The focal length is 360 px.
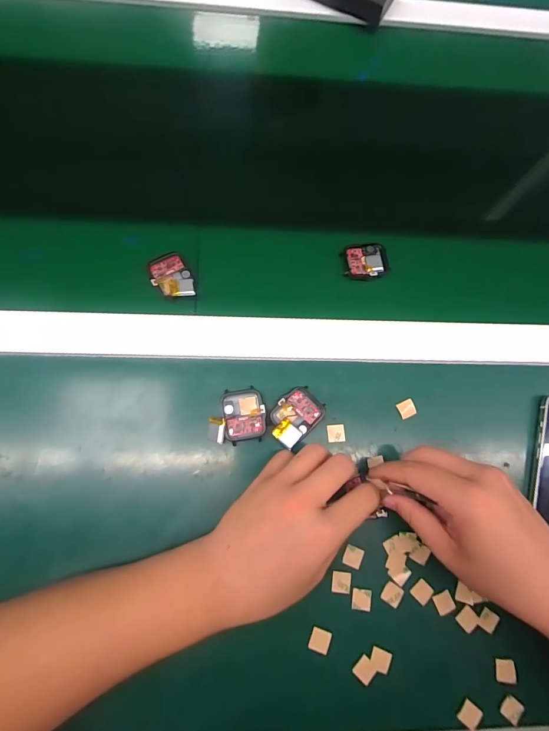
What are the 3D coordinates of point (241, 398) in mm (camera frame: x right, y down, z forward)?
(-29, 30, 325)

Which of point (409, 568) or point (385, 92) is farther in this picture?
point (385, 92)

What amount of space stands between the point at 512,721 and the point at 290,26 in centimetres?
75.1

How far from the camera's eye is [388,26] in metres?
0.46

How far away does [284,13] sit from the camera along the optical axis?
447 mm

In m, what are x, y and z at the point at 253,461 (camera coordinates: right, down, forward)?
(-0.019, 0.085, 0.322)

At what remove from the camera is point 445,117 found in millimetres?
594

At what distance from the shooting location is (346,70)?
0.49m

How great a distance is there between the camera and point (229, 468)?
31.8cm

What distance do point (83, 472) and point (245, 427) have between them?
0.466 ft

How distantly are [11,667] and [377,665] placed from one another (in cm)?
26.0

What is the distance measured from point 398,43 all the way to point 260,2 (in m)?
0.20

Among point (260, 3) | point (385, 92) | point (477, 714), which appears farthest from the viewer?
point (385, 92)

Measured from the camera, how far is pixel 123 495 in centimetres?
30.6

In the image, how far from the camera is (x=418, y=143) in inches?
24.41

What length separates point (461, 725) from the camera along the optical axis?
286mm

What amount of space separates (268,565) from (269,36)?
1.951ft

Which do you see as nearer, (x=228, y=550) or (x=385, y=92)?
(x=228, y=550)

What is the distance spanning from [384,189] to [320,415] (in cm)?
53.1

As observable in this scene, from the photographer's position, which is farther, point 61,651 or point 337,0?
point 337,0

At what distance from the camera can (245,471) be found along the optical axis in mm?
321

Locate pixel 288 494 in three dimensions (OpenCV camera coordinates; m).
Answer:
(0.010, 0.091, 0.253)

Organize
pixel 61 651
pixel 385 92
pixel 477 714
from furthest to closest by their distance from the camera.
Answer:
1. pixel 385 92
2. pixel 477 714
3. pixel 61 651
